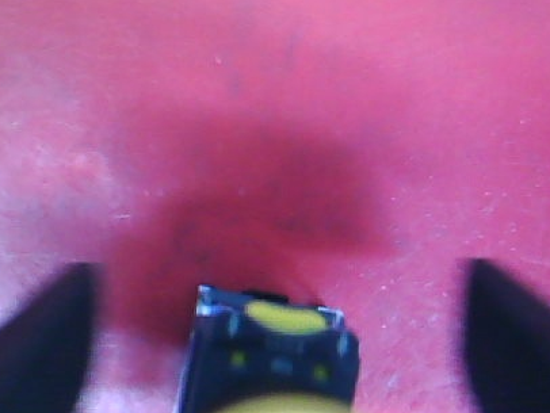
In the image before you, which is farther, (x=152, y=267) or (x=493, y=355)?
(x=152, y=267)

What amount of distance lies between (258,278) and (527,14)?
90 millimetres

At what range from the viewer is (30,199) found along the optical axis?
0.148 metres

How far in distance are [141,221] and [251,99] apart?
0.037m

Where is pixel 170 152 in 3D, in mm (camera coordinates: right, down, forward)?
(-24, -12, 150)

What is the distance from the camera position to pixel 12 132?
146mm

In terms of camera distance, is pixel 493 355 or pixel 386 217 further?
pixel 386 217

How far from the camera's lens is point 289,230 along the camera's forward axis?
0.507 ft

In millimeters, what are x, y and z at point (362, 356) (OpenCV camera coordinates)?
(20, 35, 159)

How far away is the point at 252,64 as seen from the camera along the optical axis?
0.151 metres

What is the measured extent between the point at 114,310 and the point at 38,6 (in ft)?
0.228

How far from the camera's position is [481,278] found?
0.160 meters

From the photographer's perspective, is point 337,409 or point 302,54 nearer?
point 337,409

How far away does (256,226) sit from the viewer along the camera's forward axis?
15.4 centimetres

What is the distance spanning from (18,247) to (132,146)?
0.107ft

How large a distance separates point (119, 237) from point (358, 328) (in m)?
0.058

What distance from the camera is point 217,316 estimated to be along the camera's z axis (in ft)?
0.427

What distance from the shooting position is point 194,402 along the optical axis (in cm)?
12.6

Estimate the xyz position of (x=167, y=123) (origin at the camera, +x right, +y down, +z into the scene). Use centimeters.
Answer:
(-2.4, -1.9, 15.0)

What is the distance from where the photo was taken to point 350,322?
0.158 meters

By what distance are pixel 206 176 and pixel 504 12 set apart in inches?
3.19
